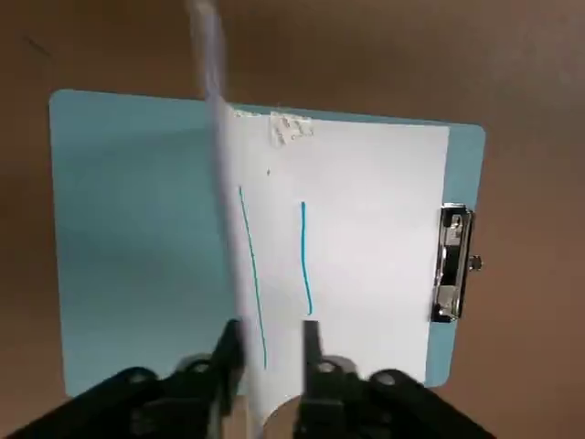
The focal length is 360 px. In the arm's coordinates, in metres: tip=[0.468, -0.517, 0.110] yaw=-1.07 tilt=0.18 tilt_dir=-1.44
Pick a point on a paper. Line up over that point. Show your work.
Paper: pixel (334, 212)
Where the gripper would land: (261, 271)
Error right in the image ≈ 0.055 m
Error up in the image ≈ 0.038 m
Image right, in the arm's axes = (cos(yaw), sin(yaw)) = (cos(-1.07), sin(-1.07)) = (0.480, -0.877)
Image up, in the arm's axes = (-sin(yaw), cos(yaw)) = (0.877, 0.480)
Move = error right × image right + error up × image up = 0.055 × (0.480, -0.877) + 0.038 × (0.877, 0.480) = (0.060, -0.030) m
Target = tip + move = (0.468, -0.517) + (0.060, -0.030) = (0.528, -0.547) m
Length of the move = √(0.060² + (-0.030)²) = 0.067 m
Lined up to begin with (within 0.02 m)? 0.067 ≥ 0.02, so no
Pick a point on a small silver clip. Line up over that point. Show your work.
Small silver clip: pixel (453, 260)
Where the gripper would land: (261, 271)
Error right in the image ≈ 0.155 m
Error up in the image ≈ -0.004 m
Image right, in the arm's axes = (cos(yaw), sin(yaw)) = (cos(-1.07), sin(-1.07)) = (0.480, -0.877)
Image up, in the arm's axes = (-sin(yaw), cos(yaw)) = (0.877, 0.480)
Move = error right × image right + error up × image up = 0.155 × (0.480, -0.877) + (-0.004) × (0.877, 0.480) = (0.071, -0.138) m
Target = tip + move = (0.468, -0.517) + (0.071, -0.138) = (0.539, -0.655) m
Length of the move = √(0.071² + (-0.138)²) = 0.155 m
Lined up to begin with (within 0.02 m)? 0.155 ≥ 0.02, so no
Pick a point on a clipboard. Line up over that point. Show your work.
Clipboard: pixel (102, 132)
Where the gripper would land: (261, 271)
Error right in the image ≈ -0.101 m
Error up in the image ≈ 0.096 m
Image right, in the arm's axes = (cos(yaw), sin(yaw)) = (cos(-1.07), sin(-1.07)) = (0.480, -0.877)
Image up, in the arm's axes = (-sin(yaw), cos(yaw)) = (0.877, 0.480)
Move = error right × image right + error up × image up = -0.101 × (0.480, -0.877) + 0.096 × (0.877, 0.480) = (0.036, 0.135) m
Target = tip + move = (0.468, -0.517) + (0.036, 0.135) = (0.504, -0.382) m
Length of the move = √(0.036² + 0.135²) = 0.140 m
Lined up to begin with (within 0.02 m)? 0.140 ≥ 0.02, so no
